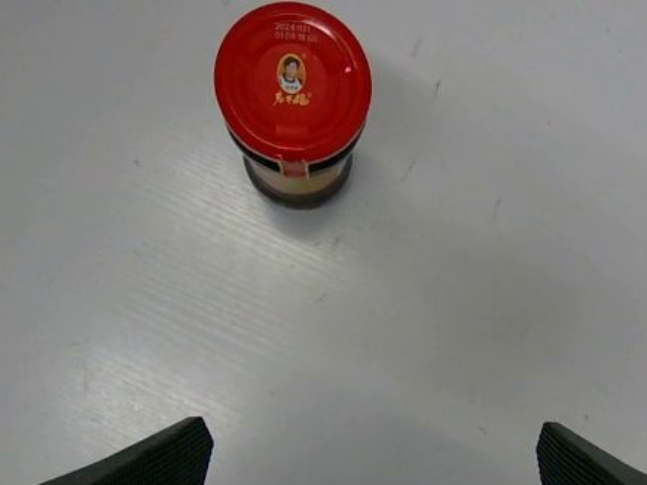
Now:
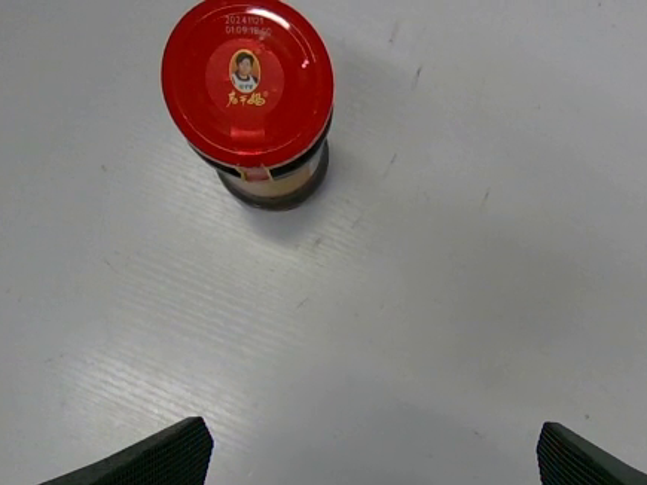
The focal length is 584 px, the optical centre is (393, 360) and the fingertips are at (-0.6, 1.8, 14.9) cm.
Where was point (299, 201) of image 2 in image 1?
[323, 201]
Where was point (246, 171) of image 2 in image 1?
[285, 165]
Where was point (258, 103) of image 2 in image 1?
[302, 103]
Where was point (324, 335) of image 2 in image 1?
[340, 330]
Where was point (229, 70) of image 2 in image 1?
[277, 72]
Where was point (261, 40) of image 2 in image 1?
[307, 47]
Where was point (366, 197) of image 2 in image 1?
[384, 200]
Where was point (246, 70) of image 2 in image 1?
[292, 73]
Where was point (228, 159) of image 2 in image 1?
[270, 153]
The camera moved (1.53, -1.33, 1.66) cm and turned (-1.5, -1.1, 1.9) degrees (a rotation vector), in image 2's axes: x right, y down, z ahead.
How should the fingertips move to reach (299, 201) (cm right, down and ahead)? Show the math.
Match in image 1: (323, 201)
Lens distortion: small
Corrected for the turn = (323, 201) rotated by (1.5, 1.1, -1.9) degrees = (328, 187)
Shift in x = 328 − 299 = 29 px
Pixels from centre = 328 − 393 = -65 px
Depth = (focal length × move right − pixels from centre × move ahead) / shift = (584 × 1.53 − (-65) × 1.66) / 29 = (893.52 − (-107.9)) / 29 = 1001.42 / 29 = 34.5 cm
Right of the camera = (x − centre x) × depth / focal length = (299 − 393) × 34.5 / 584 = -5.6 cm
Down from the camera = (y − centre y) × depth / focal length = (201 − 360) × 34.5 / 584 = -9.4 cm
Offset = (right, down, depth) − fingertips = (-5.6, -9.4, 34.5) − (-0.6, 1.8, 14.9) = (-5.0, -11.2, 19.6) cm
Would the fingertips close on that exact spot? no
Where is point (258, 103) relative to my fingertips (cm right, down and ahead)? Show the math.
Match in image 1: (302, 103)
Lens distortion: small
Corrected for the turn = (302, 103) rotated by (1.5, 1.1, -1.9) degrees = (304, 88)
Shift in x = 304 − 258 = 46 px
Pixels from centre = 304 − 393 = -89 px
Depth = (focal length × move right − pixels from centre × move ahead) / shift = (584 × 1.53 − (-89) × 1.66) / 46 = (893.52 − (-147.74)) / 46 = 1041.26 / 46 = 22.6 cm
Right of the camera ≈ -5.3 cm
Down from the camera ≈ -10.1 cm
Offset = (right, down, depth) − fingertips = (-5.3, -10.1, 22.6) − (-0.6, 1.8, 14.9) = (-4.7, -11.9, 7.7) cm
Would the fingertips close on that exact spot? no
